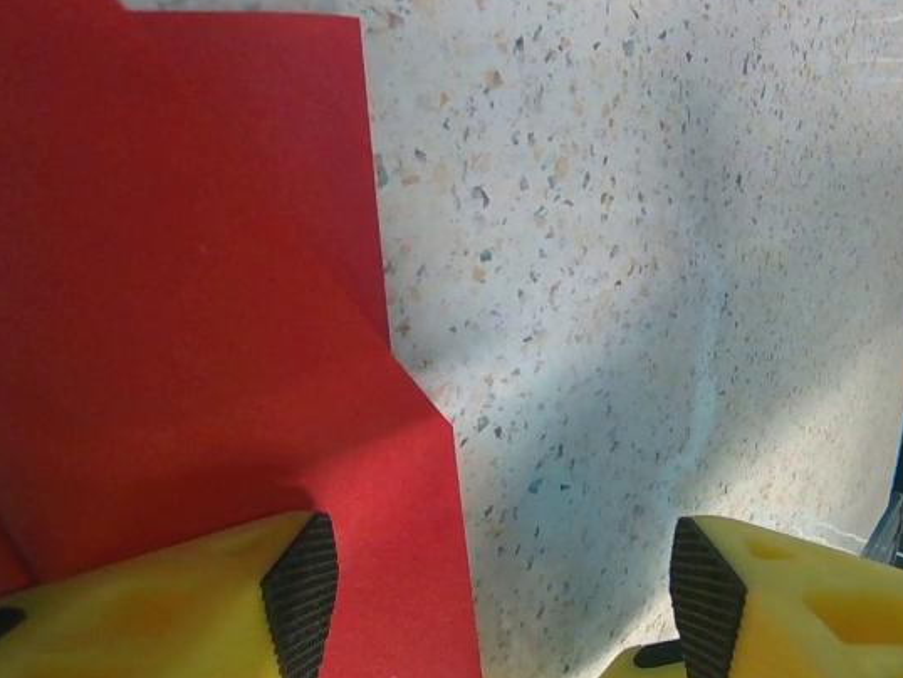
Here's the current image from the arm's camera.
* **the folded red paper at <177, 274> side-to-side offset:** 3.7 cm left
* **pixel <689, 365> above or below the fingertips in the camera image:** above
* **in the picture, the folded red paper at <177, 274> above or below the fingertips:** above
